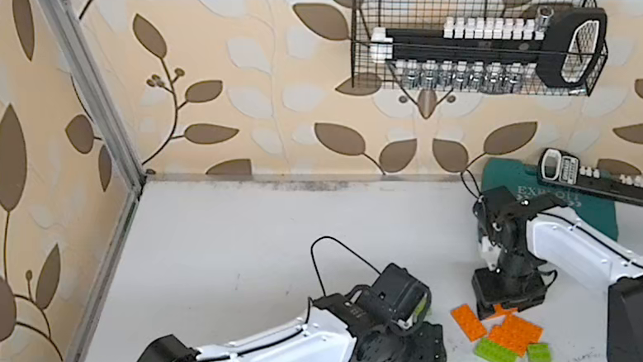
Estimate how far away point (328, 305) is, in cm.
66.7
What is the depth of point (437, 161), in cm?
123.7
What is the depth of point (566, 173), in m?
1.145
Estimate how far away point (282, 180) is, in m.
1.238
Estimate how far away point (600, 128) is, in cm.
117.4
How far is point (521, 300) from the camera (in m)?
0.939
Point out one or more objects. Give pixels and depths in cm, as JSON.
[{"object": "socket rail on case", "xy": [555, 166], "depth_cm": 116.0}]
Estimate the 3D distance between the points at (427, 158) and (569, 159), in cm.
27.5
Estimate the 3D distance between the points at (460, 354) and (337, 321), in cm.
39.8
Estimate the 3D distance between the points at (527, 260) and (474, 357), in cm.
21.1
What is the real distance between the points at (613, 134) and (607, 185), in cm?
11.9
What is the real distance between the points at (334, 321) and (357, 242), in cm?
19.9
